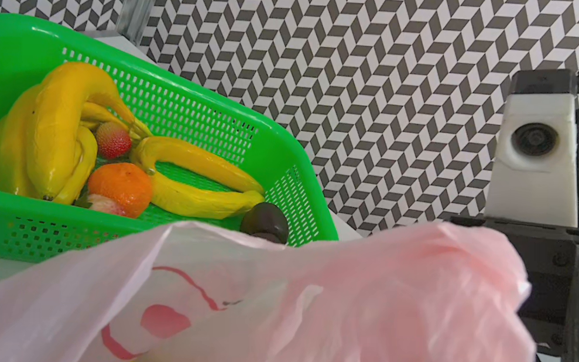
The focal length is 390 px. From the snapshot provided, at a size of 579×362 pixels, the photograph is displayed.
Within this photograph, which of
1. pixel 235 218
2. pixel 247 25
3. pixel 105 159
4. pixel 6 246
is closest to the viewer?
pixel 6 246

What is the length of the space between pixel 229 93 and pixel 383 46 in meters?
0.299

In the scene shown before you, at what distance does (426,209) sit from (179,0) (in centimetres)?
57.4

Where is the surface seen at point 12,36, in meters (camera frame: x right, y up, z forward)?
(-0.268, 0.130, 0.420)

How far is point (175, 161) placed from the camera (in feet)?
1.742

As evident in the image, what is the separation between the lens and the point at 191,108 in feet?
1.764

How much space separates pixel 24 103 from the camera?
0.383m

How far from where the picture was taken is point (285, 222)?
1.679ft

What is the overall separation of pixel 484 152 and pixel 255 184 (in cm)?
39.4

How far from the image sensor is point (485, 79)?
616mm

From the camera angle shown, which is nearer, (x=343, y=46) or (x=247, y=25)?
(x=343, y=46)

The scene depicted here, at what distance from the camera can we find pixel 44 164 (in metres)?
0.336

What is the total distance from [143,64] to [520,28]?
53.8 cm

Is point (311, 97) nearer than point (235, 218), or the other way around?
point (235, 218)

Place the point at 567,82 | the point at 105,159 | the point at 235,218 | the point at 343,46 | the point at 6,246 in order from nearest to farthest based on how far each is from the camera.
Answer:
1. the point at 567,82
2. the point at 6,246
3. the point at 105,159
4. the point at 235,218
5. the point at 343,46

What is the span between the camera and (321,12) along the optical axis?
666 mm

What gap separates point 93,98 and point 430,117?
1.650 ft

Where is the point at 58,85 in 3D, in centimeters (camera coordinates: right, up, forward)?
(-20.4, 7.7, 37.8)

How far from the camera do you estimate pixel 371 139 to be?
2.332 ft

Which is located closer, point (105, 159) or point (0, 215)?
point (0, 215)

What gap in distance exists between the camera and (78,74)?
0.404 meters

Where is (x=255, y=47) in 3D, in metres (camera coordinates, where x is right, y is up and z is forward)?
(-0.053, 0.221, 0.725)

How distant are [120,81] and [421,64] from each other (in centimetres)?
45.0
